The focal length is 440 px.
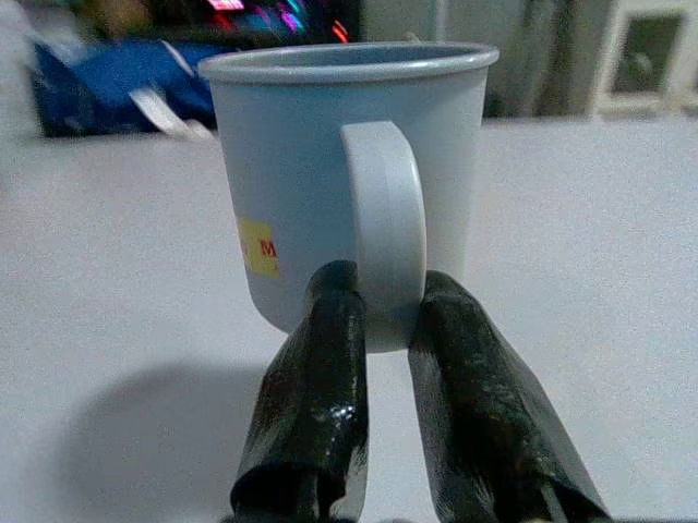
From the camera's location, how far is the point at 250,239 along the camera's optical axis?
0.451 feet

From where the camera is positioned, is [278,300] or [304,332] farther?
[278,300]

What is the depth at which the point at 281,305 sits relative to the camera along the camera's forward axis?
140 millimetres

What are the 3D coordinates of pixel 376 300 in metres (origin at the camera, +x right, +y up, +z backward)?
(0.005, -0.008, -0.083)

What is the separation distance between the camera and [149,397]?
21.0 centimetres

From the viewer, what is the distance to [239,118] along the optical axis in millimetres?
115

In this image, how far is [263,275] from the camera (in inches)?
5.49

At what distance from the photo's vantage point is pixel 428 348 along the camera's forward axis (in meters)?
0.075

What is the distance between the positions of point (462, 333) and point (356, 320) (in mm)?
17

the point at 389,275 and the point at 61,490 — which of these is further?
the point at 61,490

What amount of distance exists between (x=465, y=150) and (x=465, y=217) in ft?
0.078

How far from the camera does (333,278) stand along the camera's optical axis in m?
0.089

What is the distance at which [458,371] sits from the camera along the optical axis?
0.210 ft

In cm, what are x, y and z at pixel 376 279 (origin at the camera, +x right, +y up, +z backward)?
(0.5, -0.4, -8.1)

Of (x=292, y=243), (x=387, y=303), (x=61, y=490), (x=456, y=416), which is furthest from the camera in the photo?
(x=61, y=490)

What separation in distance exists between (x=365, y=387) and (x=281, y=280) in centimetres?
7.5

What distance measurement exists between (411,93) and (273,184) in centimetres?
4.2

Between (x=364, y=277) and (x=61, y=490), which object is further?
(x=61, y=490)

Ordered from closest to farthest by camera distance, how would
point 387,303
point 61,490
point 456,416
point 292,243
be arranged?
point 456,416 < point 387,303 < point 292,243 < point 61,490

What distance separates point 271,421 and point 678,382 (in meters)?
0.225

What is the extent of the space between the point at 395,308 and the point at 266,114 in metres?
0.057

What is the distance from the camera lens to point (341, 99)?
9.8cm

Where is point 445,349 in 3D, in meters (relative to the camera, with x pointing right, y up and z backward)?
(0.015, -0.014, -0.068)
